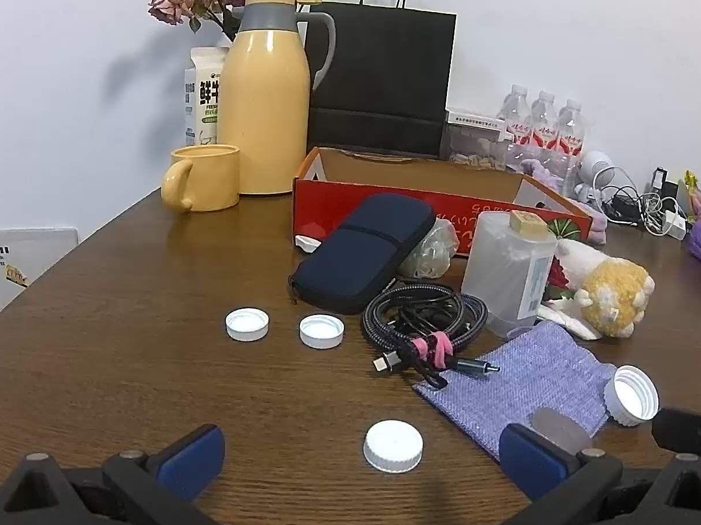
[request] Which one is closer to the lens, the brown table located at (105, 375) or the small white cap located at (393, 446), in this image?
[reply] The small white cap
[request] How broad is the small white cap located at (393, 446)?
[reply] Roughly 3.0 centimeters
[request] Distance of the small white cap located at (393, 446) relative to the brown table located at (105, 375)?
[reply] Roughly 18.4 centimeters
